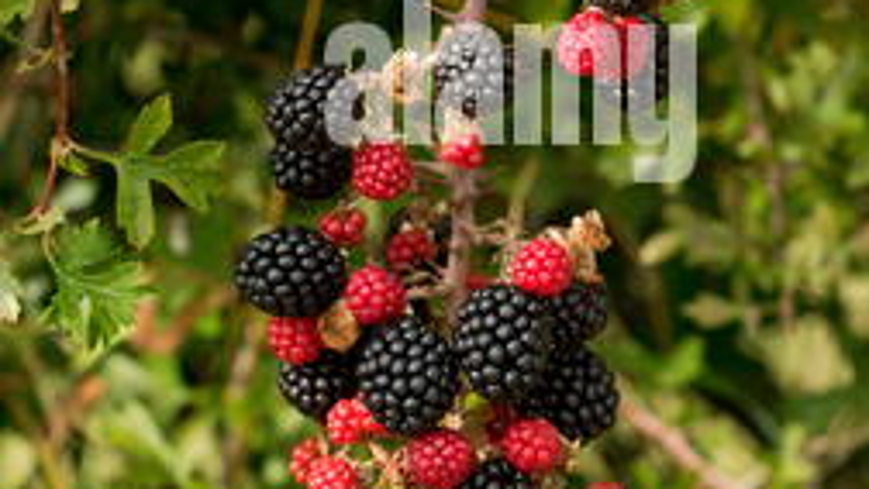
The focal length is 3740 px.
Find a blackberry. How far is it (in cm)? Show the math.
Location: (408, 377)
Edges: (401, 321), (415, 432)
Span in pixels = sqrt((415 - 401)^2 + (432 - 321)^2) = 112 px
Actual span: about 2.1 cm
Distance from the camera = focal length * actual span / span in pixels = 3740 * 2.1 / 112 = 70.1 cm
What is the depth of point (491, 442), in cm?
70.9
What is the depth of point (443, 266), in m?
0.726
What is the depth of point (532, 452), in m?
0.696
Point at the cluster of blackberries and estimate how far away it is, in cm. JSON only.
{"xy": [453, 456], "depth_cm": 69.3}
